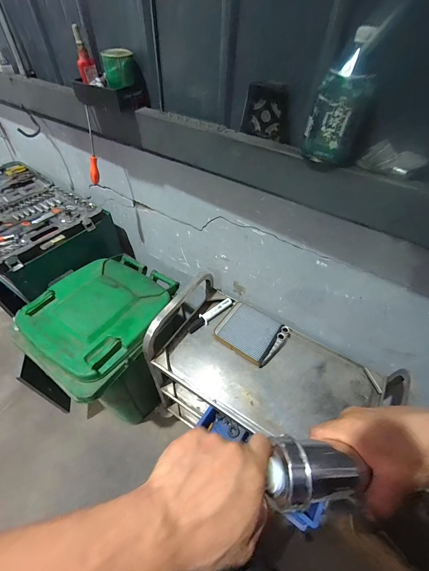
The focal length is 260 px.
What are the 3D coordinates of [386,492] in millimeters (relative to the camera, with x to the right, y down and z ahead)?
(170, 205, 254)

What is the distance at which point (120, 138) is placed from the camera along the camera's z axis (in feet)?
2.557

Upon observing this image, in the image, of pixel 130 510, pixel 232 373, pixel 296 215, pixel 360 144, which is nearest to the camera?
pixel 130 510

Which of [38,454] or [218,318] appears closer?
[218,318]

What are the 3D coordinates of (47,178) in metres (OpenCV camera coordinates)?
(-0.865, -0.555, 1.333)

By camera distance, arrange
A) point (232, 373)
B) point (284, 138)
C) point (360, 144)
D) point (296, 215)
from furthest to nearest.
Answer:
point (232, 373)
point (296, 215)
point (284, 138)
point (360, 144)

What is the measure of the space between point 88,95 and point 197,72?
0.328 m

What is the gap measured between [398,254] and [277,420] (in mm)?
578

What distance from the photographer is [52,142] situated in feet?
3.784

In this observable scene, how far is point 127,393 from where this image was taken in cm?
112.1

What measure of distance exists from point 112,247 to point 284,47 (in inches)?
40.14

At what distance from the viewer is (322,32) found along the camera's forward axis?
479 mm

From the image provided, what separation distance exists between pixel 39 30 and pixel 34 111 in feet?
0.996

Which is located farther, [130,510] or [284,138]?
[284,138]

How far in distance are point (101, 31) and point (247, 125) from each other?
0.513 m

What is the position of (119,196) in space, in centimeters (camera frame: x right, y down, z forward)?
(-42.4, -39.9, 114.3)

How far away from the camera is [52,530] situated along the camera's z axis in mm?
156

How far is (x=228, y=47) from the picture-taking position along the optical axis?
0.567m

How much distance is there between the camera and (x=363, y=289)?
0.763 metres

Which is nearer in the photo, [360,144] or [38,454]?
[360,144]

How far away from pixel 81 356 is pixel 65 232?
52.2 cm

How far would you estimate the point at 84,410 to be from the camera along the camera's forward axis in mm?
1445

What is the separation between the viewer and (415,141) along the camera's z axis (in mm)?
542
